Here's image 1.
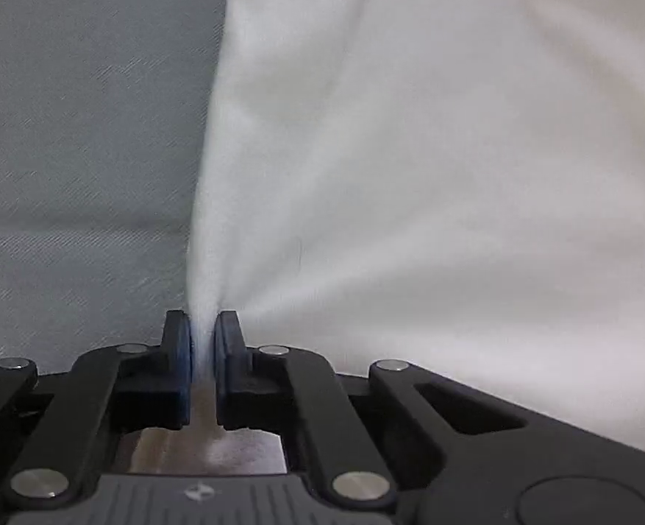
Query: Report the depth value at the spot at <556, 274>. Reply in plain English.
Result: Maybe 19.3 cm.
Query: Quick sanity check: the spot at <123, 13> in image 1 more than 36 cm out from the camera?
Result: No.
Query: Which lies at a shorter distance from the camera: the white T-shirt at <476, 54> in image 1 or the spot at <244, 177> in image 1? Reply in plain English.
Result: Should be the spot at <244, 177> in image 1.
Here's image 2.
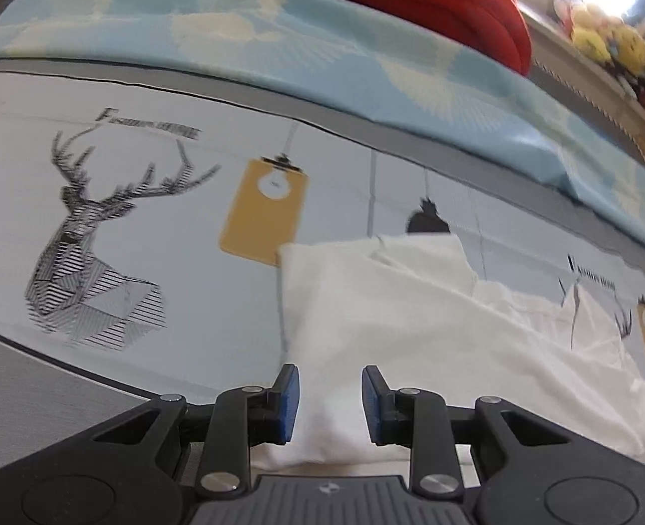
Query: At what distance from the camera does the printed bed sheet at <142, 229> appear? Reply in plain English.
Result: It's about 28.9 cm away.
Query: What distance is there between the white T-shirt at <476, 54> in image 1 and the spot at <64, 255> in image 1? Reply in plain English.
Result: It comes to 17.1 cm.
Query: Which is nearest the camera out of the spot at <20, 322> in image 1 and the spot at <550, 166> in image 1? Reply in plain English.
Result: Pretty sure it's the spot at <20, 322> in image 1.
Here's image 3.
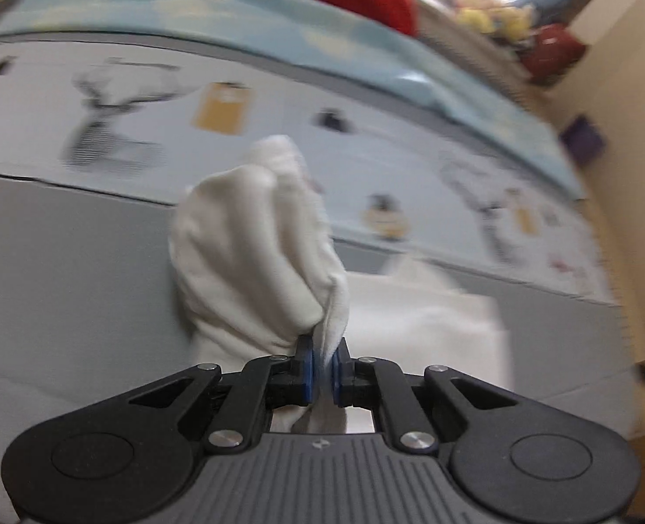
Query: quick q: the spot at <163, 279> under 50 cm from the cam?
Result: Yes.
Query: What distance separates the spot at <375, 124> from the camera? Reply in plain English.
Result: The spot at <375, 124> sits about 53.9 cm away.
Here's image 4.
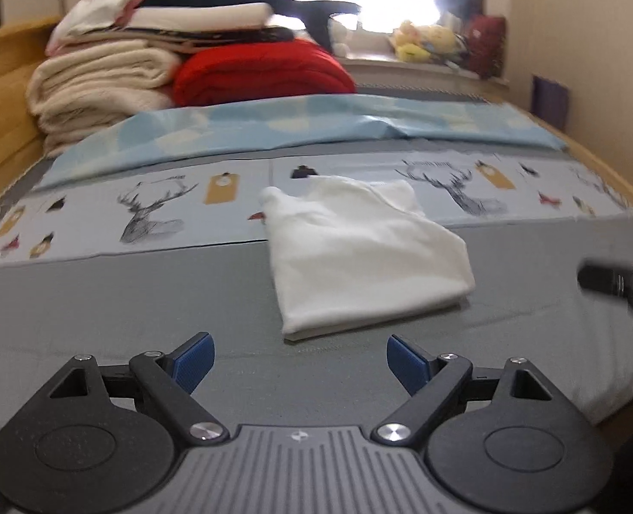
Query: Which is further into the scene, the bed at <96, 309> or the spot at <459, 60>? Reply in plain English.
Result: Probably the spot at <459, 60>.
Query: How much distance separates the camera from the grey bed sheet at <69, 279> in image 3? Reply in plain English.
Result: 23.3 cm.
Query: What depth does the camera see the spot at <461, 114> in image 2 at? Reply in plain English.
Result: Depth: 50.5 cm.
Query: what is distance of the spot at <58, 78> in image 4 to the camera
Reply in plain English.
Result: Looks like 72.9 cm.
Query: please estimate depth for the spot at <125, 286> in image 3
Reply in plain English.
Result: Somewhere near 25.6 cm.
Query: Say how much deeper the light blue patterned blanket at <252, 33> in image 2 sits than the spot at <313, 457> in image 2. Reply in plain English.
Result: 22.9 cm farther.
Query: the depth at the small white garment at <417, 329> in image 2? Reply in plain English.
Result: Approximately 30.1 cm.
